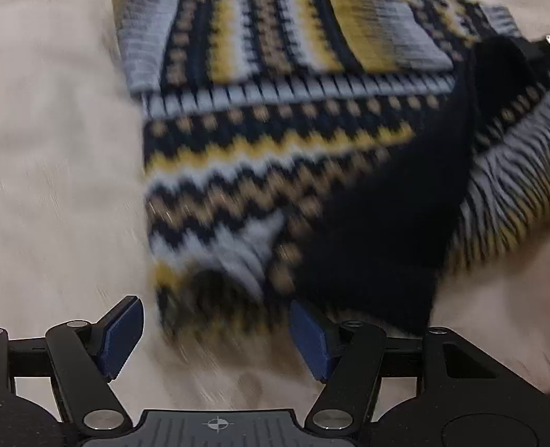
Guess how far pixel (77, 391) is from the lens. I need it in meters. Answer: 0.063 m
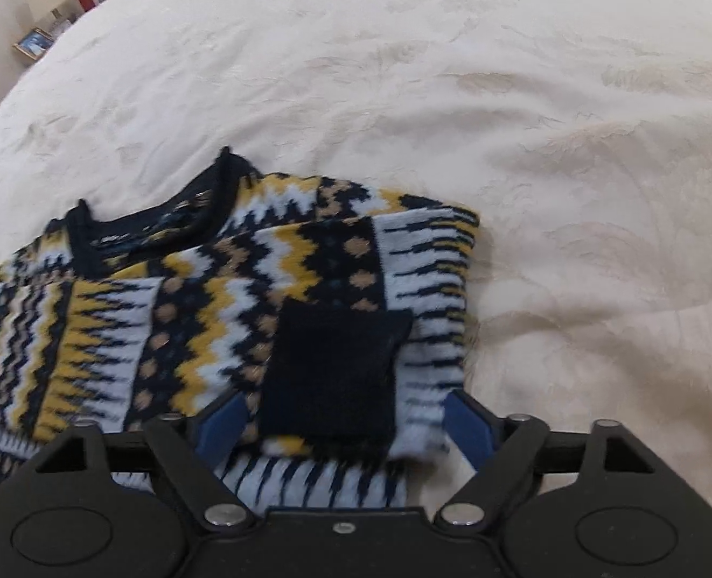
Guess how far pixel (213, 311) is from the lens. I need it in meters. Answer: 0.214 m
